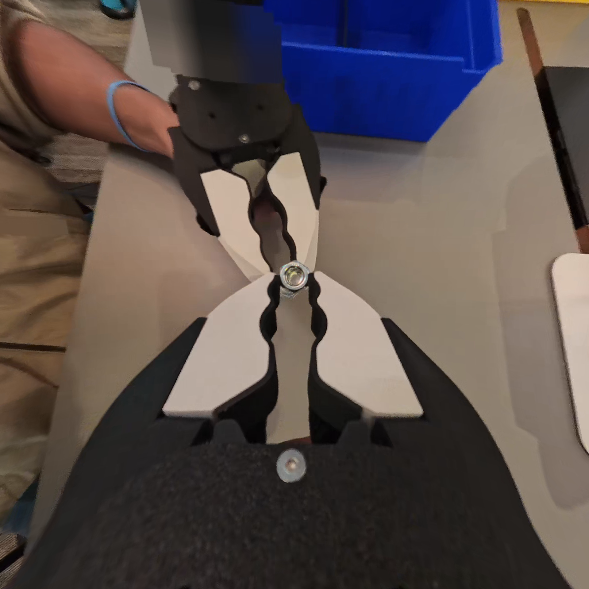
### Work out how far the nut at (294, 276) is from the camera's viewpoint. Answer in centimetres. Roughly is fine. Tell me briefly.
Relative to the camera, the nut at (294, 276) sits at a depth of 14 centimetres.

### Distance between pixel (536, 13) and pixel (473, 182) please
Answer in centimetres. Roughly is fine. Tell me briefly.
The Euclidean distance from pixel (536, 13) to pixel (473, 182) measures 34 centimetres.

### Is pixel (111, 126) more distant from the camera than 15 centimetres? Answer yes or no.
yes

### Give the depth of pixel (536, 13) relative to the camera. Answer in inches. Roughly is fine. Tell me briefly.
From the lens, pixel (536, 13) is about 15 inches away.

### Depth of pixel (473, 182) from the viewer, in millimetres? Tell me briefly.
The camera is separated from pixel (473, 182) by 317 millimetres.

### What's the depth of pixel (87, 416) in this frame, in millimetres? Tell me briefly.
From the lens, pixel (87, 416) is about 241 millimetres away.

